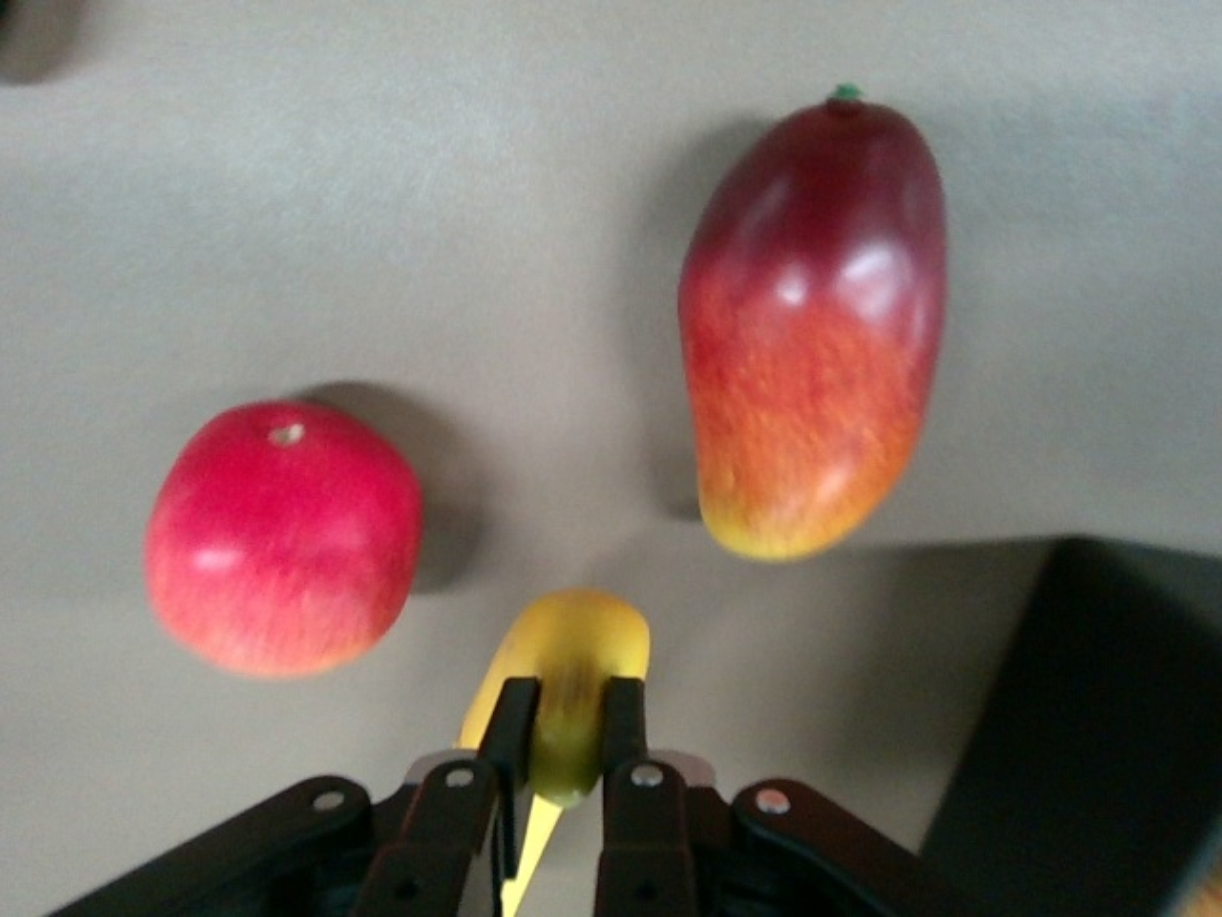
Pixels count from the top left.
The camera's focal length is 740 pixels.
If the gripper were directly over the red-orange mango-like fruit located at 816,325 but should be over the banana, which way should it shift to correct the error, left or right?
left
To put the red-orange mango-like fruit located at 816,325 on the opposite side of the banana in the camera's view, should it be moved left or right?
left
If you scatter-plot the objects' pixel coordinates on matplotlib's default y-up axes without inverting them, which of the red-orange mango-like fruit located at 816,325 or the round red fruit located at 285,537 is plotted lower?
the red-orange mango-like fruit
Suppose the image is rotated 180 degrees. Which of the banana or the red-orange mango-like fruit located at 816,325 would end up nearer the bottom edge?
the red-orange mango-like fruit
